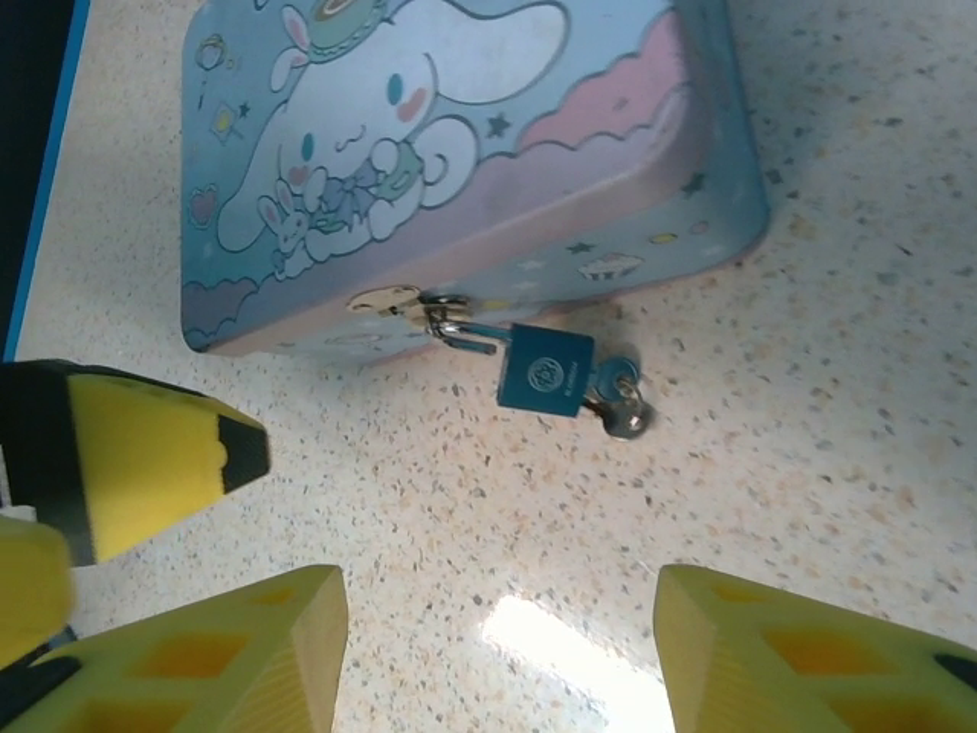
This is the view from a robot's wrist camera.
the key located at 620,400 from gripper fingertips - 9.8 centimeters
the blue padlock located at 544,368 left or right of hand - right
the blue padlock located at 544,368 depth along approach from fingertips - 8.5 centimeters
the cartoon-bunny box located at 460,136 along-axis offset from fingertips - 7.1 centimeters
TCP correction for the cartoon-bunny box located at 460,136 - 0.8 centimeters left / 6.1 centimeters up
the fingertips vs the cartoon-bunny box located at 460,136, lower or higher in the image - lower
